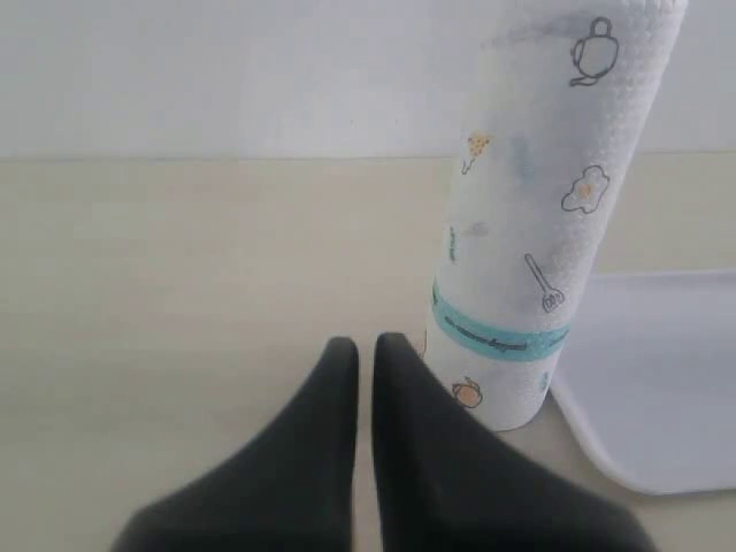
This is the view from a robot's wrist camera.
- TCP approach offset of the roll: 149mm.
- hand lateral shift for the roll: 79mm to the right.
